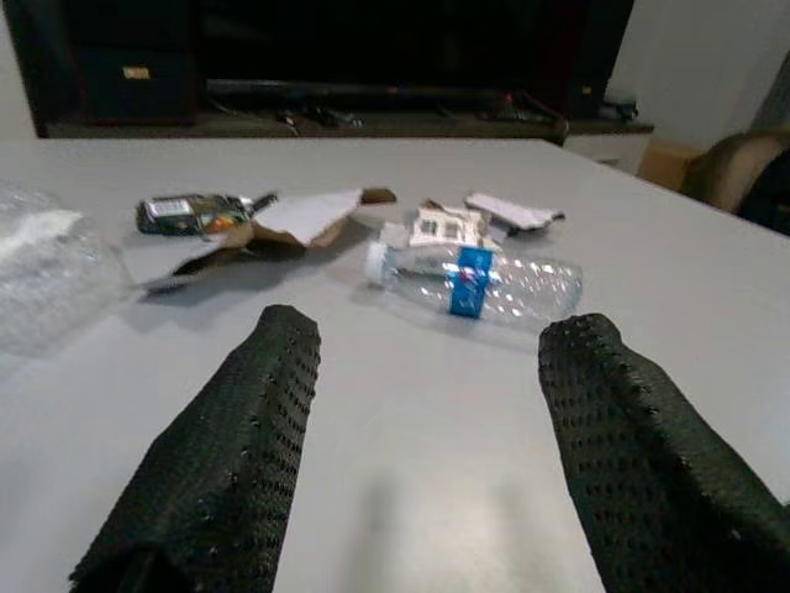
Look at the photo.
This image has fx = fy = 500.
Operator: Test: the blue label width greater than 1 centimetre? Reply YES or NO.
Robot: YES.
